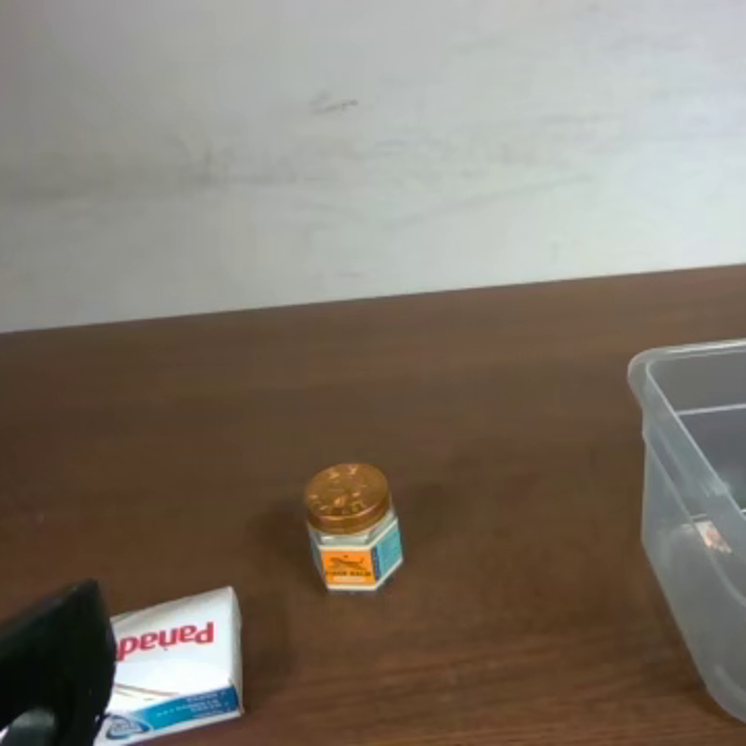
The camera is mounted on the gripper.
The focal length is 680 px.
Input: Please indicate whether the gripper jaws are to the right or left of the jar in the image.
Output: right
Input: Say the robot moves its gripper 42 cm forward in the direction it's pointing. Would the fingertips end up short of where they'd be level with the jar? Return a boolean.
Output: false
